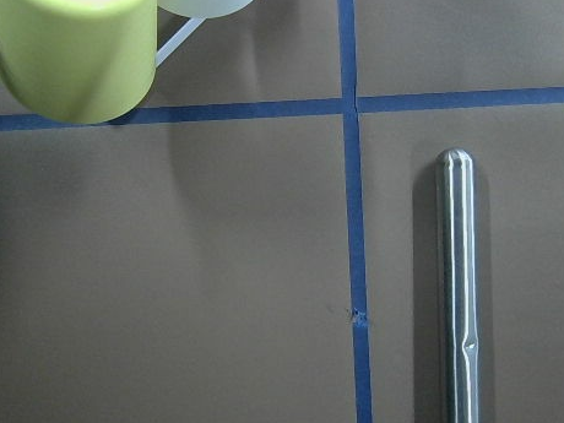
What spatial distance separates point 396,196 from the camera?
13.89 inches

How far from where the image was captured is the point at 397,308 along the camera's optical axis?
0.35 m

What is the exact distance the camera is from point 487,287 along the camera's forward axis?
352 millimetres

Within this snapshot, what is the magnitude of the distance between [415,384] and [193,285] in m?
0.15

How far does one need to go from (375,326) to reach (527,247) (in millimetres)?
107

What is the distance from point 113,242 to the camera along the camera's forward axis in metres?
0.36

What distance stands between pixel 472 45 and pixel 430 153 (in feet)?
0.23

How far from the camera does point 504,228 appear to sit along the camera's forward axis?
0.35 m

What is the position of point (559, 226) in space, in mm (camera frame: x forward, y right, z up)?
(348, 173, -9)

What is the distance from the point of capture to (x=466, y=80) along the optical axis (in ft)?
1.14

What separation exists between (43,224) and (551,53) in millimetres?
333

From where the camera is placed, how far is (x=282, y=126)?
1.165 feet

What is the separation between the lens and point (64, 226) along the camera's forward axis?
36.4 cm

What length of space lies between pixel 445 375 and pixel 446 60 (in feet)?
0.64

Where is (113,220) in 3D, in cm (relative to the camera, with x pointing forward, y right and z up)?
(36.2, -10.5, -0.5)

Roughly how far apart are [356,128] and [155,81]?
12.8 centimetres

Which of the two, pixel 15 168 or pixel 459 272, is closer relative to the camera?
pixel 459 272

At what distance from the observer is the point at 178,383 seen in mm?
364

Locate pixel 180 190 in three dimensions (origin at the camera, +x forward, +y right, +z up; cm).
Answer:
(36.0, -6.3, 1.3)

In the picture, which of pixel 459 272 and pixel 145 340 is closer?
pixel 459 272
